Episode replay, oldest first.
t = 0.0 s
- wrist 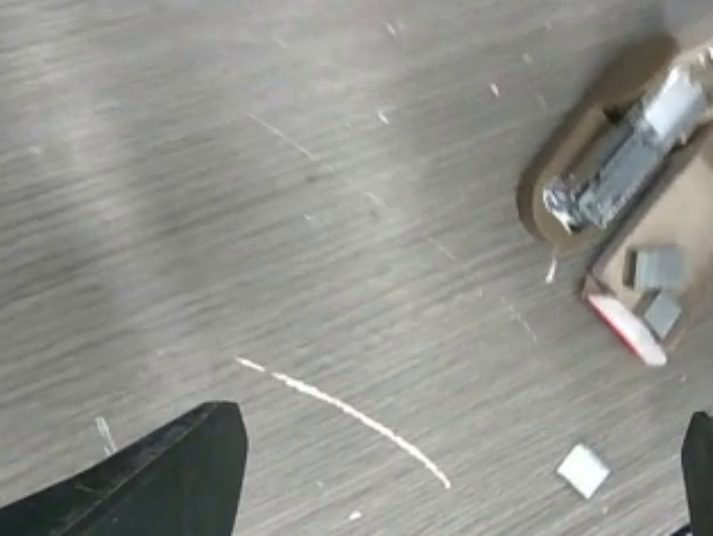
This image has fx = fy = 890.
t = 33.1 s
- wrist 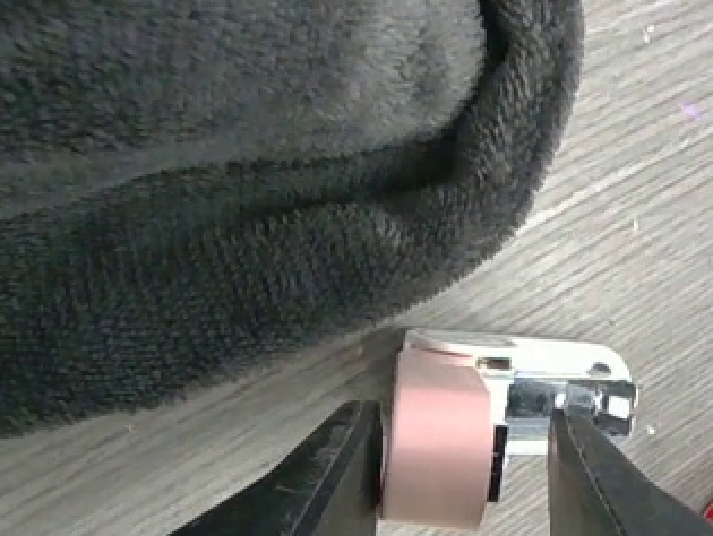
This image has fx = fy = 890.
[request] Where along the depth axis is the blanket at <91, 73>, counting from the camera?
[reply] Approx. 8.6 cm
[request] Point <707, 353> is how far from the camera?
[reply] Approx. 23.5 cm
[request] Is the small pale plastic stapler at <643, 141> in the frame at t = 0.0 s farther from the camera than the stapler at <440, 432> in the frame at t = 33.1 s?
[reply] Yes
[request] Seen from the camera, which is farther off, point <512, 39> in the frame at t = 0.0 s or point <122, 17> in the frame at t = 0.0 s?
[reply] Point <512, 39> in the frame at t = 0.0 s
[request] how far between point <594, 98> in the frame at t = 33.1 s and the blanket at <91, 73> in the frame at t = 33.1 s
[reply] Approx. 15.5 cm
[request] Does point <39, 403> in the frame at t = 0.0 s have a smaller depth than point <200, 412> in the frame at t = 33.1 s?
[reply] No
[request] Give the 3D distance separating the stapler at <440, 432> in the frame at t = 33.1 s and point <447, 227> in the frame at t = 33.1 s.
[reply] Approx. 3.2 cm
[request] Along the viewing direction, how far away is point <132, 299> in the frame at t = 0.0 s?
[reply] Approx. 22.3 cm
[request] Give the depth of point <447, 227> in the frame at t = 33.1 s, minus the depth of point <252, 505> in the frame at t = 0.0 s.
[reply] -11.3 cm
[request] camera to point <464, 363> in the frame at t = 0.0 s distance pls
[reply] Approx. 26.0 cm
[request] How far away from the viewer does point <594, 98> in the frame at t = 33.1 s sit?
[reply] Approx. 21.5 cm
